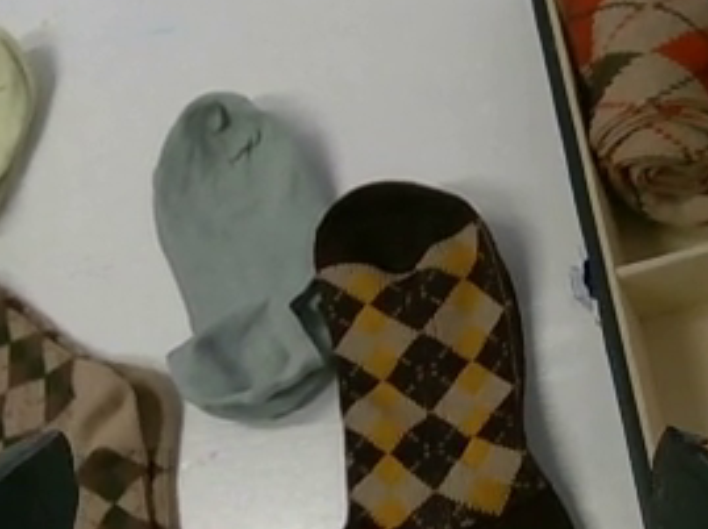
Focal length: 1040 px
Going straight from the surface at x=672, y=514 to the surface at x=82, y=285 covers 42.3 centimetres.
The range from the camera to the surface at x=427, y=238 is 41.8 centimetres.
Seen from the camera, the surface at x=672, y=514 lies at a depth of 13.4 centimetres.
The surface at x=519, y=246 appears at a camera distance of 42.0 centimetres.
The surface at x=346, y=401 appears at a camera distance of 41.5 centimetres.
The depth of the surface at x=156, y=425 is 45.9 centimetres.
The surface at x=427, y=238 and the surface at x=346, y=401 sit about 7.3 centimetres from each other.
